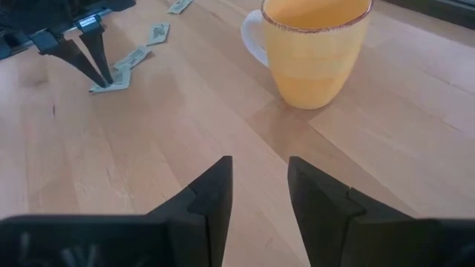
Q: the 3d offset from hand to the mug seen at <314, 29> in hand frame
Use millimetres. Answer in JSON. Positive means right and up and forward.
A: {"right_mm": 44, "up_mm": 65, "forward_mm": 93}
